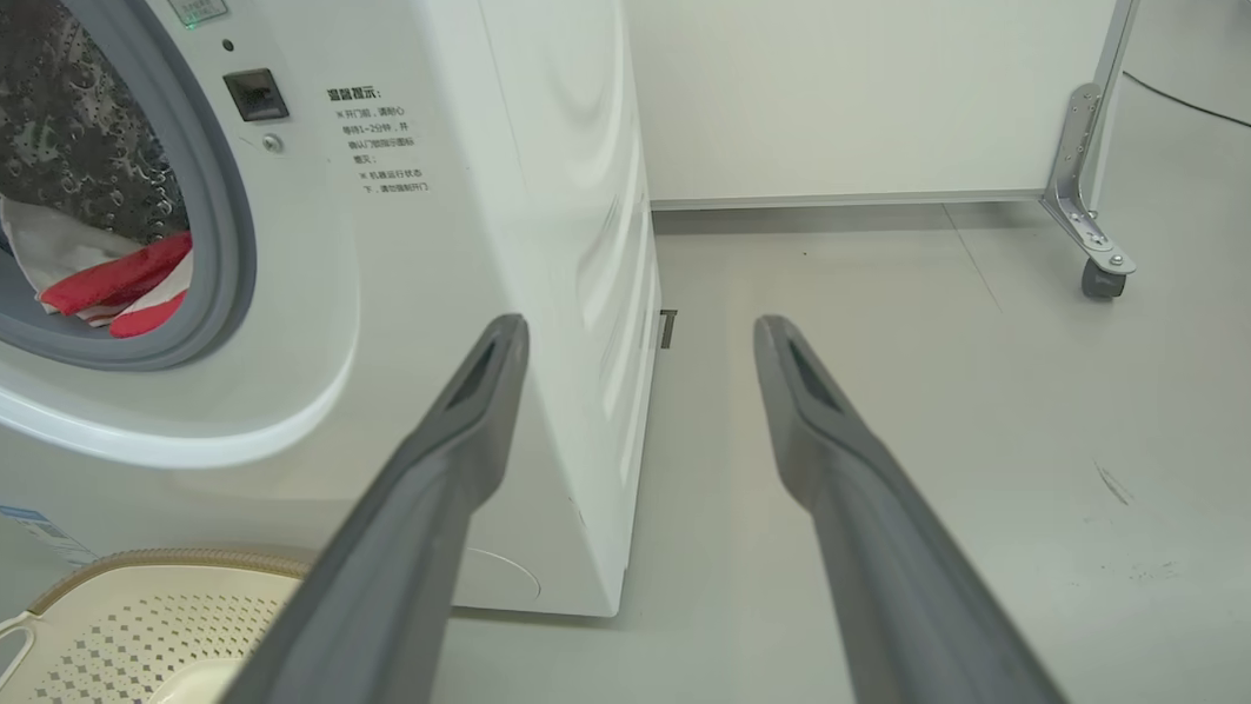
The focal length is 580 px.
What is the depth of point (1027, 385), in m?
0.660
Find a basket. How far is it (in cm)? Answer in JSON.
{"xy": [144, 629], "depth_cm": 48.4}
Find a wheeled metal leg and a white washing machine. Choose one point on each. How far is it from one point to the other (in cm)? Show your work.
Wheeled metal leg: at (1106, 270), depth: about 71.3 cm
White washing machine: at (259, 52), depth: about 23.8 cm
Gap across the image: about 77.7 cm
Depth gap = 71.3 - 23.8 = 47.5 cm
Distance = sqrt(gap across the image^2 + depth gap^2) = sqrt(77.7^2 + 47.5^2) = 91.1 cm
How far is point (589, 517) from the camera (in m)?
0.413
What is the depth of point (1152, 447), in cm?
57.3
